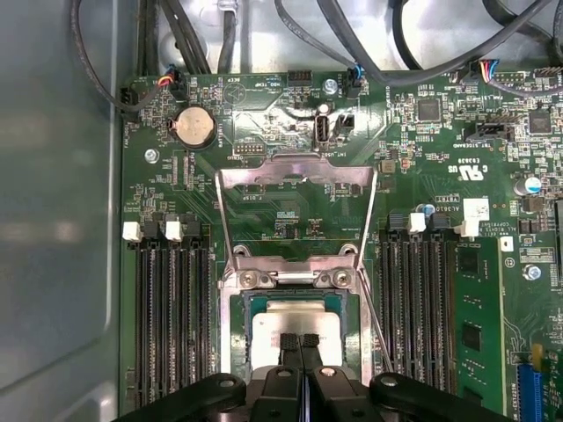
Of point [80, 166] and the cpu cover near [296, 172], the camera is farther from the cpu cover near [296, 172].
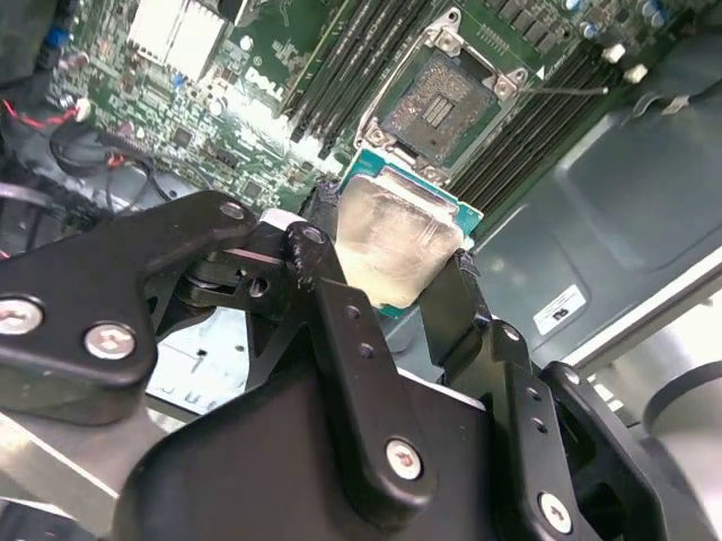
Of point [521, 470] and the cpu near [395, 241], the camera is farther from the cpu near [395, 241].
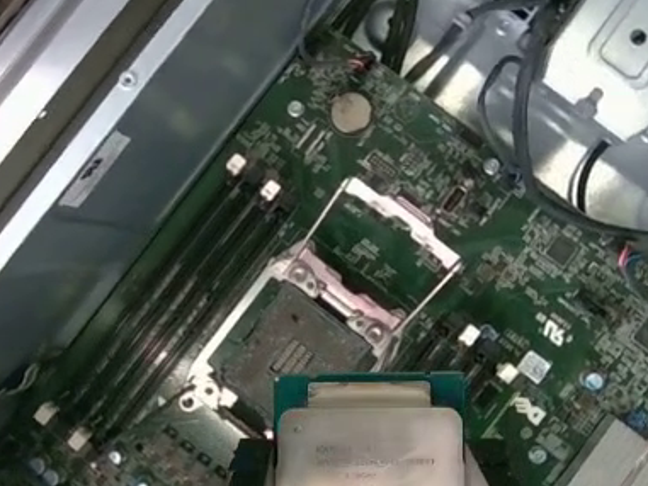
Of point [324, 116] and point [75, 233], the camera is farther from point [324, 116].
